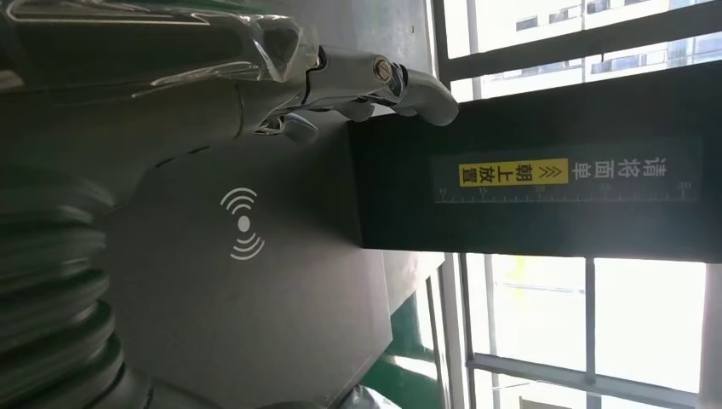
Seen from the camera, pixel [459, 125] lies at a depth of 14.1 in.
